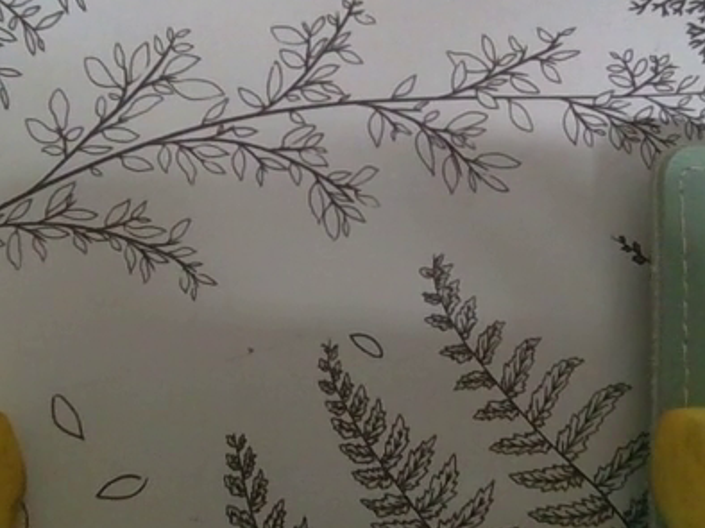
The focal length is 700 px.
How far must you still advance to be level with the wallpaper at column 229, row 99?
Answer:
~0.028 m
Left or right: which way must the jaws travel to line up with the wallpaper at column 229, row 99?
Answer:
left
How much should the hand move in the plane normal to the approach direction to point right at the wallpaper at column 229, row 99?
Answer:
0.019 m to the left / 0.038 m up
